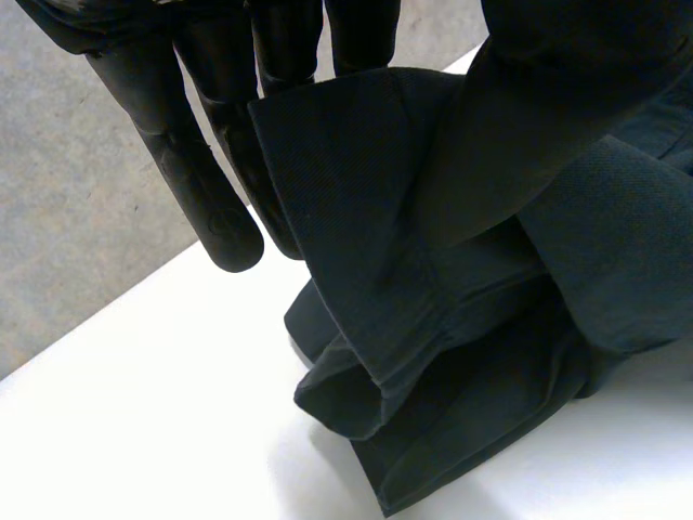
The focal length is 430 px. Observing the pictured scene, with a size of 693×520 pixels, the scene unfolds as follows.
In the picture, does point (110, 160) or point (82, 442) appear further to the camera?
point (110, 160)

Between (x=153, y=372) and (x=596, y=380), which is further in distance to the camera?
(x=153, y=372)

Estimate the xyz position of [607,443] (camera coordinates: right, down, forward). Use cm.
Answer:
(13.9, 9.6, 22.5)

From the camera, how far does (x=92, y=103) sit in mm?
598

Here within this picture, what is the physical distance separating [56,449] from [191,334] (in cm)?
16.9

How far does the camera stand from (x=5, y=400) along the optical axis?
56.9 centimetres

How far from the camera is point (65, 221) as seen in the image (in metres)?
0.621

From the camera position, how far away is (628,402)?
0.238 metres

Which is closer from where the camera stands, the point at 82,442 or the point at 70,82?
the point at 82,442

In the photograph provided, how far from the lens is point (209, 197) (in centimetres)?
12.5

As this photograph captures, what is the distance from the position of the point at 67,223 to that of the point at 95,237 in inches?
1.64

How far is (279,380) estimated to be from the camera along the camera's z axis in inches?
14.43

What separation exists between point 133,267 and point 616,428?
2.224 feet

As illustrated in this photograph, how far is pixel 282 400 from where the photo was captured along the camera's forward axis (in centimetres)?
34.7

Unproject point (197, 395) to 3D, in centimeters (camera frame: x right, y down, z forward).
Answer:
(-14.1, 12.4, 39.8)

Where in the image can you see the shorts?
(368, 249)

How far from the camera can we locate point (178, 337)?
498 mm

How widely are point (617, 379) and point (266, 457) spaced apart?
239mm
